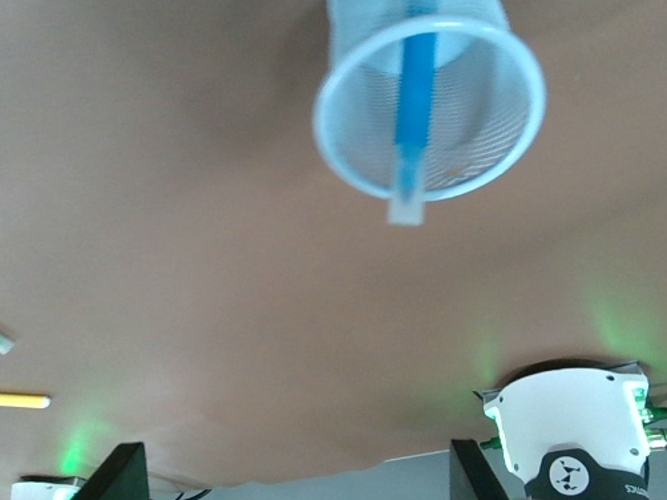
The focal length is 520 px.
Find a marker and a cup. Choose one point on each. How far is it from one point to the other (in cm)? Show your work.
Marker: pixel (419, 100), depth ≈ 23.4 cm
Cup: pixel (496, 80), depth ≈ 23.3 cm
Gap in the image plane ≈ 3.6 cm
Depth gap = 23.4 − 23.3 = 0.1 cm
Straight-line distance = √(gap in the image plane² + depth gap²) = √(3.6² + 0.1²) = 3.6 cm
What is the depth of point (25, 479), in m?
1.058
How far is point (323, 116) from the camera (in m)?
0.206
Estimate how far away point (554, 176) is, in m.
0.352
